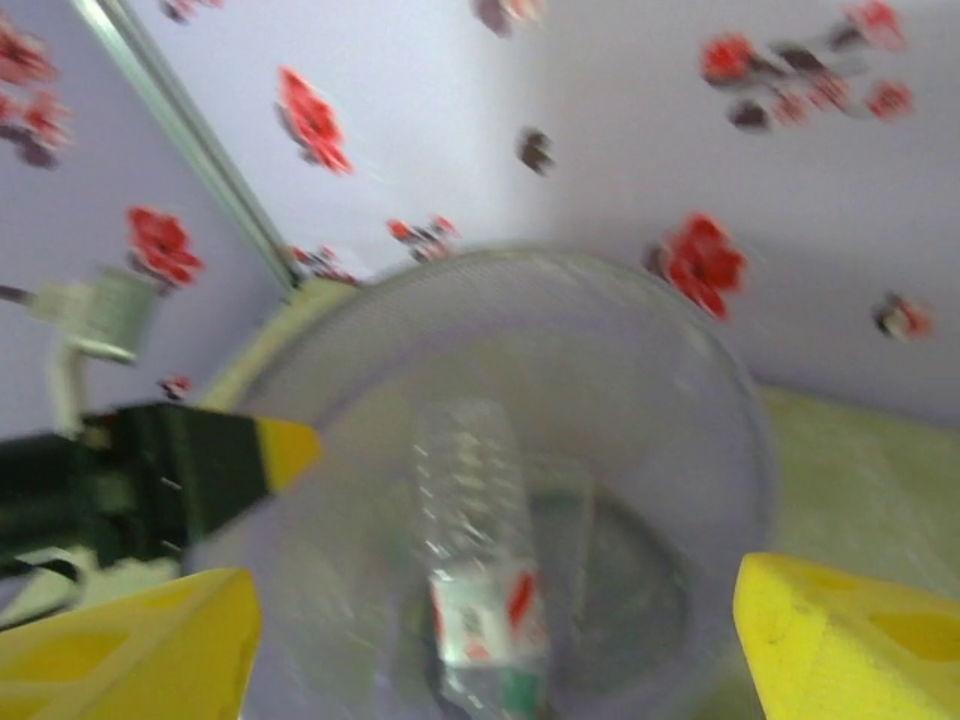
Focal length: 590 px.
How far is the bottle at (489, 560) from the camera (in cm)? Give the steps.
Physical span: about 6.7 cm
Edges: (426, 569), (535, 555)
Span in pixels = sqrt((535 - 426)^2 + (569 - 555)^2) = 110 px
Distance = focal length * physical span / span in pixels = 590 * 6.7 / 110 = 35.9 cm
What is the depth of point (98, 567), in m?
0.232
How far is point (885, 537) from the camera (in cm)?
43.6
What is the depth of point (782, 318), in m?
0.499
